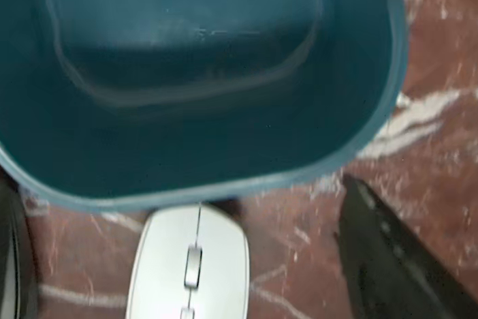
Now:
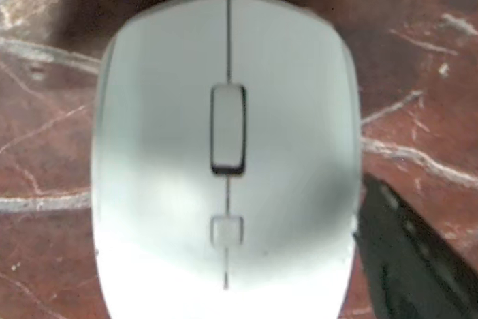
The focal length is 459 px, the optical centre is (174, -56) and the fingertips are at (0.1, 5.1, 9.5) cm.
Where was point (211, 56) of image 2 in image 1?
[190, 233]
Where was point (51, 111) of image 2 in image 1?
[109, 247]
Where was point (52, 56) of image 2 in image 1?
[118, 218]
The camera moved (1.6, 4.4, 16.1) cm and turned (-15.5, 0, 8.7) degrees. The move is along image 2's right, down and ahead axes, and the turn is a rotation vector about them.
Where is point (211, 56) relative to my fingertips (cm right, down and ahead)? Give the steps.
Match in image 1: (190, 233)
Lens distortion: small, but non-square pixels can throw off triangulation
Estimated depth ≈ 9.2 cm
Right of the camera ≈ 0.8 cm
Down from the camera ≈ 2.1 cm
From the fingertips = (right, down, depth) - fingertips = (0.8, 2.1, 9.2) - (0.1, 5.1, 9.5) = (0.7, -3.0, -0.3) cm
Between the fingers? no
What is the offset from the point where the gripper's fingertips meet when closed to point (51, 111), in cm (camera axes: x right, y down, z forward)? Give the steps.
Match in image 1: (109, 247)
Lens distortion: small
Without the rotation = (109, 247) rotated by (15.5, 0, -8.7) degrees = (149, 98)
Parallax in x = 149 - 51 = 98 px
Pixels from centre = 149 - 174 = -25 px
Depth = (focal length · move right - pixels from centre · move ahead) / parallax = (459 · 1.6 - (-25) · 16.1) / 98 = (734.4 - (-402.5)) / 98 = 1136.9 / 98 = 11.6 cm
Right of the camera ≈ -3.1 cm
Down from the camera ≈ 3.9 cm
From the fingertips = (right, down, depth) - fingertips = (-3.1, 3.9, 11.6) - (0.1, 5.1, 9.5) = (-3.2, -1.2, 2.1) cm
Between the fingers? no
